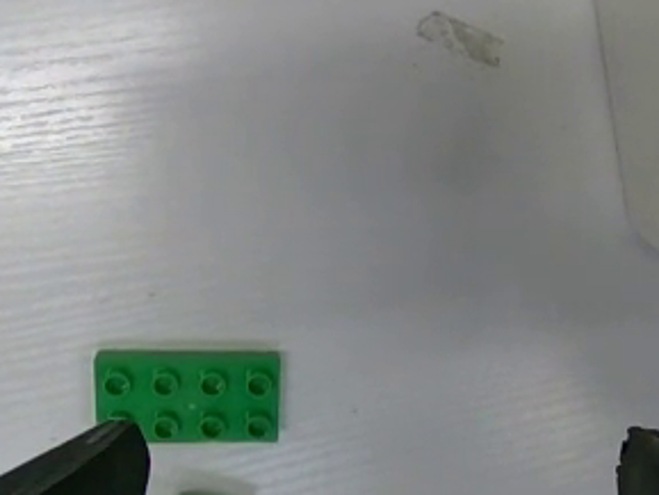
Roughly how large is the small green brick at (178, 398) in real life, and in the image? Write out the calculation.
True size ≈ 6.2 cm
Opposite edges: (96, 398), (279, 398)
Apparent size = 279 − 96 = 183 px
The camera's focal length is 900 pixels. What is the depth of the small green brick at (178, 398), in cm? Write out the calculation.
Distance from the camera = focal length × true size ÷ apparent size = 900 × 6.2 ÷ 183 = 30.5 cm
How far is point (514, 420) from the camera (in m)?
0.35
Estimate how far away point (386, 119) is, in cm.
30.4
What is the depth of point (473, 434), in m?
0.35
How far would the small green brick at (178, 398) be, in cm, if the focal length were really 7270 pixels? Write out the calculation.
Distance from the camera = focal length × true size ÷ apparent size = 7270 × 6.2 ÷ 183 = 246.3 cm
